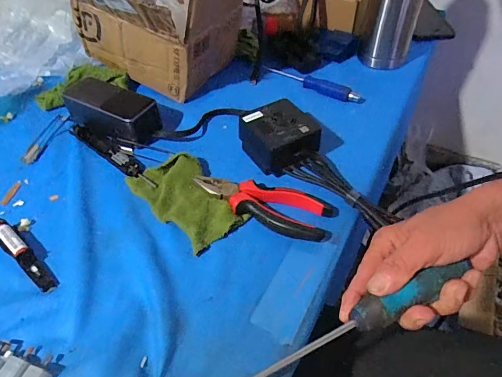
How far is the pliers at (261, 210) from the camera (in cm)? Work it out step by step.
Edges: (196, 177), (332, 217)
Physical size parallel to the image plane ~ 15.7 cm
Size in the image = sqrt((332 - 196)**2 + (217 - 177)**2) = 142 px
Focal length ~ 370 px
Depth = focal length * physical size / size in the image = 370 * 15.7 / 142 = 40.9 cm
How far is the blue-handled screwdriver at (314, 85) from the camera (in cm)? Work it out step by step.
Edges: (265, 67), (364, 101)
Physical size parallel to the image plane ~ 16.2 cm
Size in the image = sqrt((364 - 265)**2 + (101 - 67)**2) = 105 px
Depth = focal length * physical size / size in the image = 370 * 16.2 / 105 = 57.1 cm
